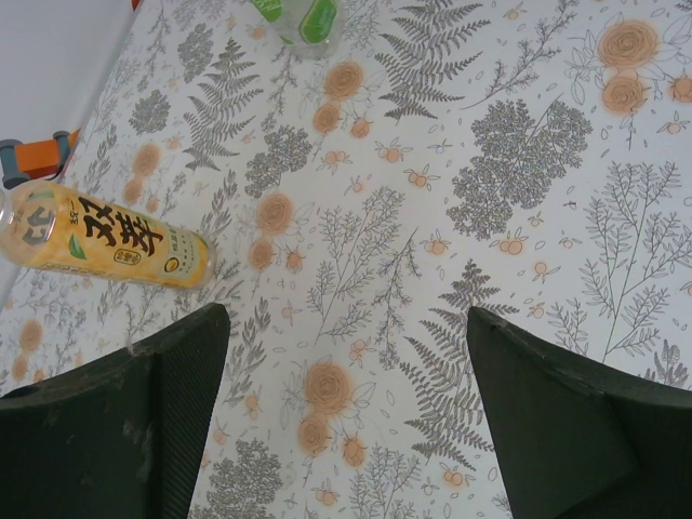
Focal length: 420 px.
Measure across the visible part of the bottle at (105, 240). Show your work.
Actual size ≈ 5.7 cm
Edge pixels: (101, 276), (111, 203)
Size in the image = √((111 - 101)² + (276 - 203)²) = 74 px
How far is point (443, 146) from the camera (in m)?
0.366
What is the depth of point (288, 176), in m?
0.420
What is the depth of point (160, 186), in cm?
48.1
